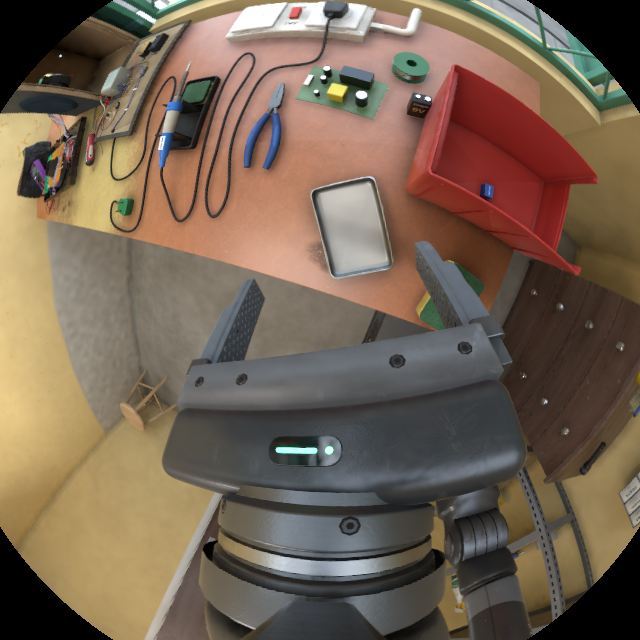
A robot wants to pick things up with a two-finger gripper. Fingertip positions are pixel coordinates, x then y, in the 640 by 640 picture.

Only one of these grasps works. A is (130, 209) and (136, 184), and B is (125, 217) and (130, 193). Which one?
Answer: B

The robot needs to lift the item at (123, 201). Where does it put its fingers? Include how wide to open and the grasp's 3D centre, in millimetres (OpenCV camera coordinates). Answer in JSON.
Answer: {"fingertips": [[126, 219], [128, 193]], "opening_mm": 59, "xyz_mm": [-405, -239, 321]}

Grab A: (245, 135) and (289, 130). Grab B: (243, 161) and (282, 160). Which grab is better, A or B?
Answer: A

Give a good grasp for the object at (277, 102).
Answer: [[252, 124], [291, 124]]

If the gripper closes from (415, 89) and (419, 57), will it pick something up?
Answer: Yes

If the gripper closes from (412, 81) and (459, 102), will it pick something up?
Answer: No

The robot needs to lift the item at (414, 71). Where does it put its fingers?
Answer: [[385, 62], [433, 78]]

